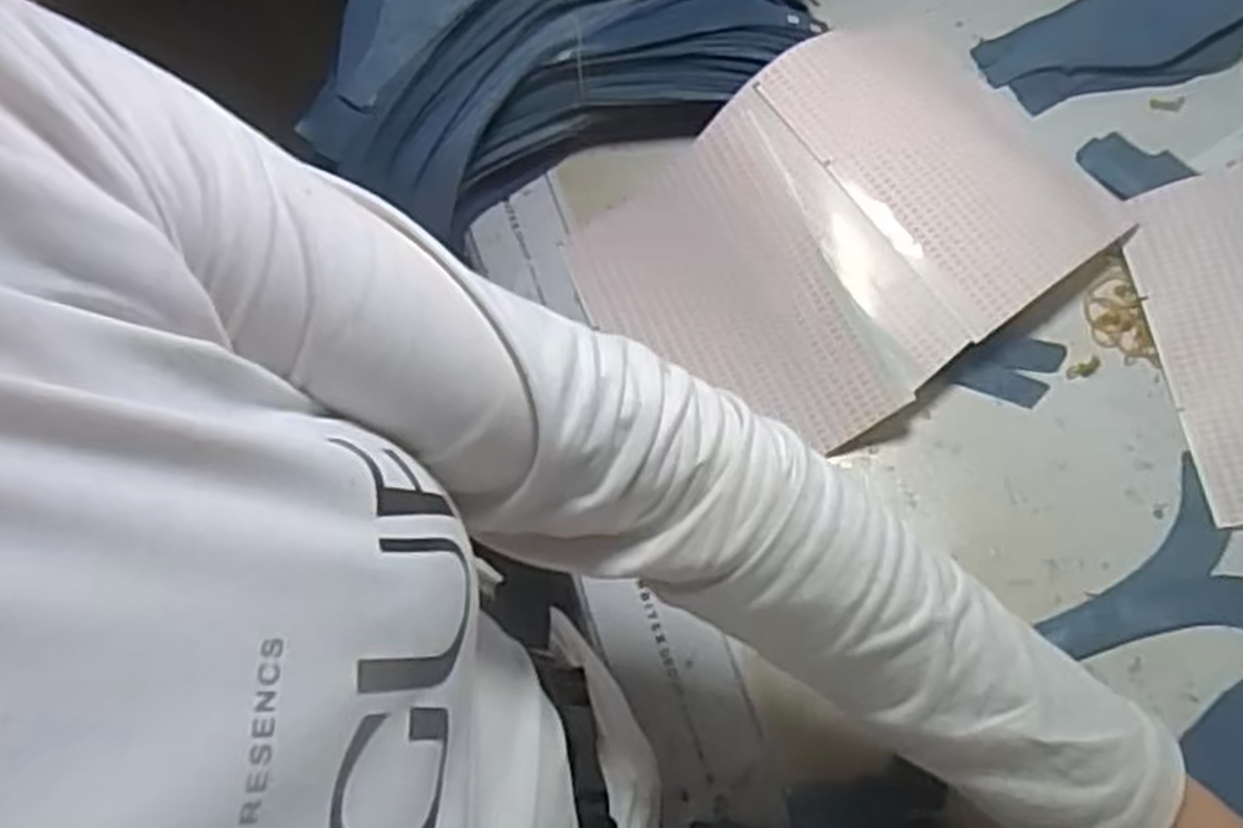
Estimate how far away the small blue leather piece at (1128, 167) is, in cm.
61.5
